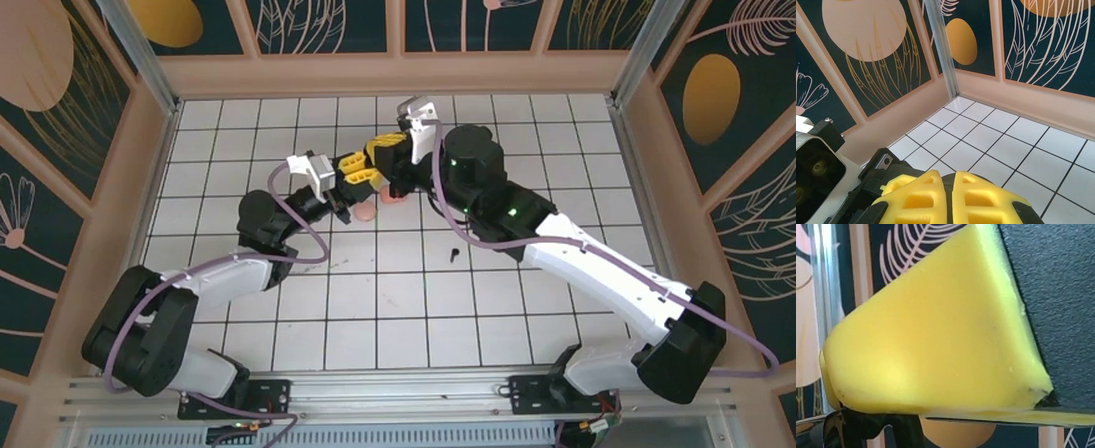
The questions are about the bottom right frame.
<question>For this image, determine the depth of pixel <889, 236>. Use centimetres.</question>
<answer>80.7 centimetres</answer>
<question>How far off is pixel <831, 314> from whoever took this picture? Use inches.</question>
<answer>32.8 inches</answer>
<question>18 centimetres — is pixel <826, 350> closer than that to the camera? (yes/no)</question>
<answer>yes</answer>
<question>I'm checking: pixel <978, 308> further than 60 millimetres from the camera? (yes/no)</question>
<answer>yes</answer>
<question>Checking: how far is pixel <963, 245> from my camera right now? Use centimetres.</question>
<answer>7.3 centimetres</answer>
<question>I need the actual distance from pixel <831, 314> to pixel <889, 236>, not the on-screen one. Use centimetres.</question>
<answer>19.3 centimetres</answer>
